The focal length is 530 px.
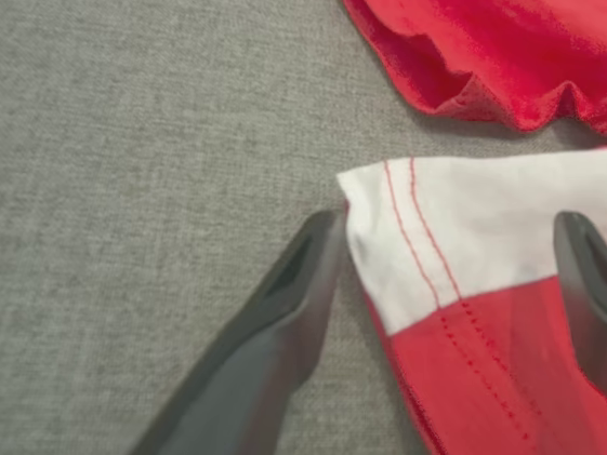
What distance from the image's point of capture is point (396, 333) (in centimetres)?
10.0

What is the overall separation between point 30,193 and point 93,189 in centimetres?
1.1

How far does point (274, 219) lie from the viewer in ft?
0.401

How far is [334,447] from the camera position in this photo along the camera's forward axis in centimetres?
10.0

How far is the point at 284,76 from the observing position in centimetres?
14.5

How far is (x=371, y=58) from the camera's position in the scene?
0.154m

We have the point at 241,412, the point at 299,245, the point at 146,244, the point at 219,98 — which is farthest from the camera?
the point at 219,98

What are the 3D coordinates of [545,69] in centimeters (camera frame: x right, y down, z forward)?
(7.0, -4.6, 14.1)

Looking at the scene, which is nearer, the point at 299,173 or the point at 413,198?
the point at 413,198

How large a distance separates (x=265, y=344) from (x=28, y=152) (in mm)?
76

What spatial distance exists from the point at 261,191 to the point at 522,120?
0.074 m

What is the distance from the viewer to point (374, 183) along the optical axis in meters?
0.110

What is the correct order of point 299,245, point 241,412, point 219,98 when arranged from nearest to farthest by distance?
1. point 241,412
2. point 299,245
3. point 219,98

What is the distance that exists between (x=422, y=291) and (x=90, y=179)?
0.240ft

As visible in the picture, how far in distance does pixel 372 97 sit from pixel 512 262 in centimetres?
6.3

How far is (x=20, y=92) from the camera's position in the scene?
132mm

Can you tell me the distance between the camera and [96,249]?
0.377 ft

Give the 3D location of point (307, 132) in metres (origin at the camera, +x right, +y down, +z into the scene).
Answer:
(0.001, -0.024, 0.136)

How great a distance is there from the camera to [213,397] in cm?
7.2

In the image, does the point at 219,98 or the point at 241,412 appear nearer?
the point at 241,412

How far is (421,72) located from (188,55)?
0.201 feet

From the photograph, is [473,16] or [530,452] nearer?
[530,452]

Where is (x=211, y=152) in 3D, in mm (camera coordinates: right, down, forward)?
(-20, -18, 130)
